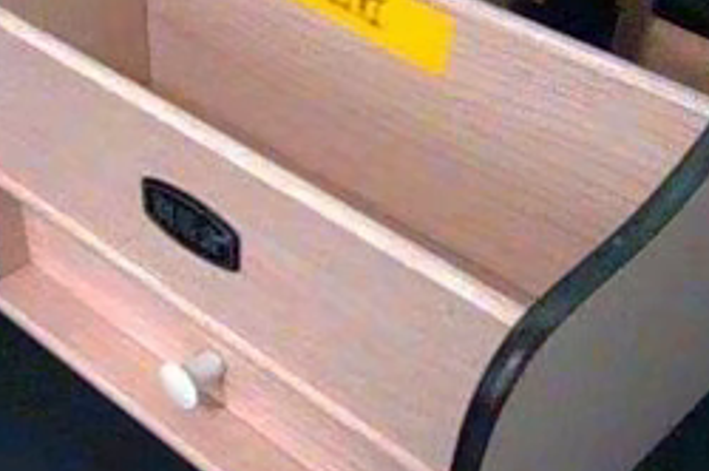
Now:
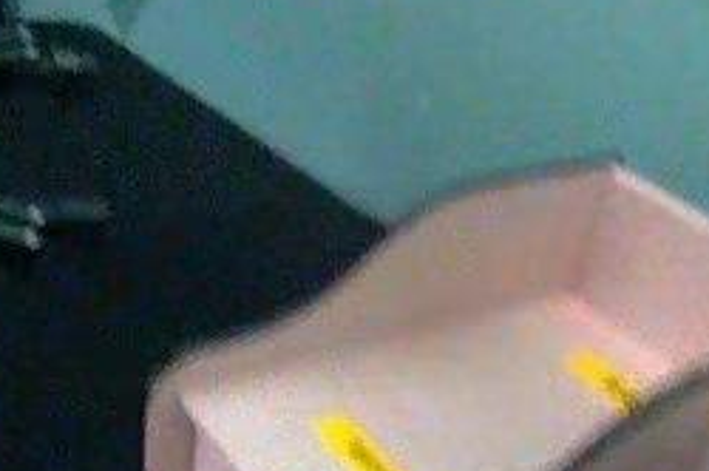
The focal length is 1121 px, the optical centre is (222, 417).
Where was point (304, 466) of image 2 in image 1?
out of view
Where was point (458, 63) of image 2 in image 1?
out of view
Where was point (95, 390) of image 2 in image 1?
out of view
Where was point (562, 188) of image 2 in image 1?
out of view
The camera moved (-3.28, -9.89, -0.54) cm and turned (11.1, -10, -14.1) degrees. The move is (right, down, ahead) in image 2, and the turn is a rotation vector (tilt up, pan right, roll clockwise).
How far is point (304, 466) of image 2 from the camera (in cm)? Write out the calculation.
In image 1: out of view, so can't triangulate
Estimated depth ≈ 34.1 cm
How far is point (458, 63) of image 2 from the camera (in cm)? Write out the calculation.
In image 1: out of view, so can't triangulate
Estimated depth ≈ 57.0 cm
